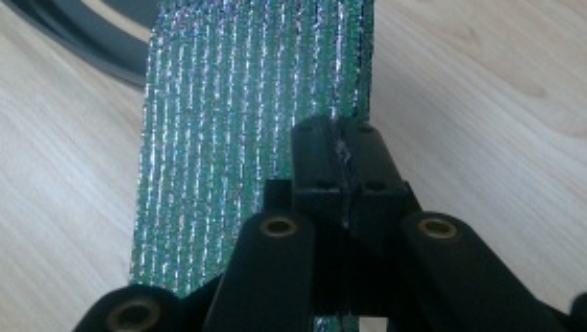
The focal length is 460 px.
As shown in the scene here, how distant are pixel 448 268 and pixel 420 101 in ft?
0.65

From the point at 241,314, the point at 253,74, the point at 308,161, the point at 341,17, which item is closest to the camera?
the point at 241,314

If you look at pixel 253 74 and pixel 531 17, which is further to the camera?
pixel 531 17

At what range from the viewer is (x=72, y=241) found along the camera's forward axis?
239mm

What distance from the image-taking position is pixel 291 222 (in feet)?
0.25

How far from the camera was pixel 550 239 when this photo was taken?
245 mm

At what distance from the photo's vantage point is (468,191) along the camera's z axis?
0.808ft

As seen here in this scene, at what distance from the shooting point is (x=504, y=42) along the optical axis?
255 millimetres

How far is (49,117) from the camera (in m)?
0.24

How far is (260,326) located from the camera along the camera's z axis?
55 millimetres

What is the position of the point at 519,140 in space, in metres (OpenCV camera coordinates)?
(0.123, -0.014, 0.250)

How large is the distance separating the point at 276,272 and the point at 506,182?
217mm

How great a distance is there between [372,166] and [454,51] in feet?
0.64

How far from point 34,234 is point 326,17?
202 mm

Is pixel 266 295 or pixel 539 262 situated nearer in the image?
pixel 266 295

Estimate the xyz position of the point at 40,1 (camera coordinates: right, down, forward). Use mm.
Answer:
(-145, -95, 250)

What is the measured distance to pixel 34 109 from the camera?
246 millimetres

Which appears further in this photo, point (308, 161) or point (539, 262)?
point (539, 262)

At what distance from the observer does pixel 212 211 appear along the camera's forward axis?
154mm

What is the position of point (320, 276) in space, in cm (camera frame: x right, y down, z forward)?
(0.5, 2.0, 8.3)

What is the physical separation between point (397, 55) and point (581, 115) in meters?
0.11

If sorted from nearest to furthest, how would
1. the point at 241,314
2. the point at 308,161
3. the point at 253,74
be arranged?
the point at 241,314 < the point at 308,161 < the point at 253,74

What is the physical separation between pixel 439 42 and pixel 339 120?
0.546 feet
